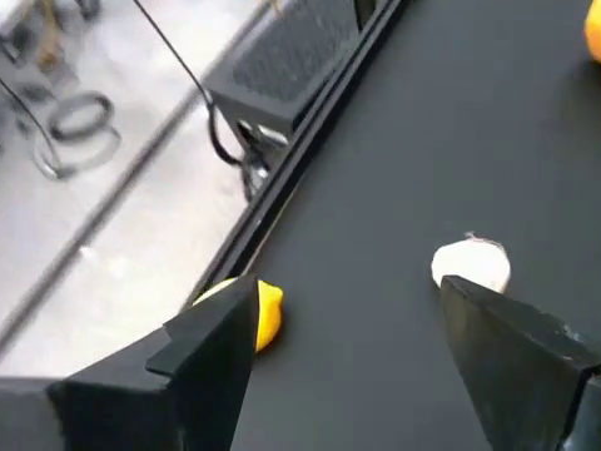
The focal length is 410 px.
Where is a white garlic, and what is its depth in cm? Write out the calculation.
Position in the image: (472, 258)
Edges: (433, 256), (510, 266)
Size in pixels = √((510 − 433)² + (266 − 256)²) = 78 px
Physical size ≈ 4.7 cm
Depth = focal length × physical size ÷ size in pixels = 410 × 4.7 ÷ 78 = 24.7 cm
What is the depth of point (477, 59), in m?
0.38
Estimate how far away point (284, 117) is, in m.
0.78
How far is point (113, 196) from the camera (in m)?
1.60
